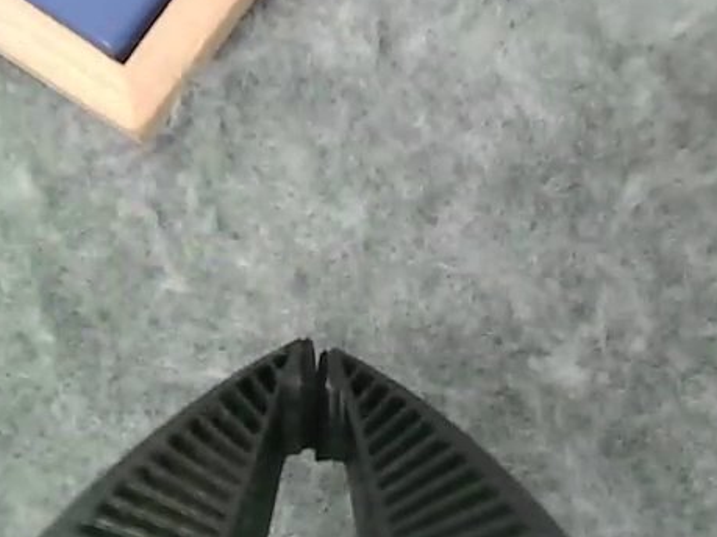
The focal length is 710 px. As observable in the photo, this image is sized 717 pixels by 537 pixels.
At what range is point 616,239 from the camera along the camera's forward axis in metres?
0.146

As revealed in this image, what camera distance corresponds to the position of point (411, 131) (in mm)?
142

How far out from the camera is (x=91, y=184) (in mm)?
134

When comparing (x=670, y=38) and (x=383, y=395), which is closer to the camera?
(x=383, y=395)

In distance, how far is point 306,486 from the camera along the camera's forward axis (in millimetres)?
136

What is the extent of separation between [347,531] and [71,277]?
0.071 metres

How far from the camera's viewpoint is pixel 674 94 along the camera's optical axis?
0.489ft

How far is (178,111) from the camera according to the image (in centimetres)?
13.7

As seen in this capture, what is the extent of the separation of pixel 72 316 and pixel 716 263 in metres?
0.129

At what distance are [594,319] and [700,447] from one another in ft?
0.110

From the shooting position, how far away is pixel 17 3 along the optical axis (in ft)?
0.410

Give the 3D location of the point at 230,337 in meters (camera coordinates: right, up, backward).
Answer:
(-0.025, -0.013, -0.136)

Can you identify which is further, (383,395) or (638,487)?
(638,487)

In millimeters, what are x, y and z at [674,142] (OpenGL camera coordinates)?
(66, 26, -148)

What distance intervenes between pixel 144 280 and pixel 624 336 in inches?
3.77

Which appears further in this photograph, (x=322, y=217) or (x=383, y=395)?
(x=322, y=217)

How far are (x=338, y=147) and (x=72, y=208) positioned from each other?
0.171 feet

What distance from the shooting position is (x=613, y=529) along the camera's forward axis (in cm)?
14.3

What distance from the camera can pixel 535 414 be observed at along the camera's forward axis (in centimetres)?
14.2

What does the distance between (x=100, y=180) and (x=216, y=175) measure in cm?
2.2

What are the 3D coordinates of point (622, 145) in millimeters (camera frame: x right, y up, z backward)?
(55, 25, -147)
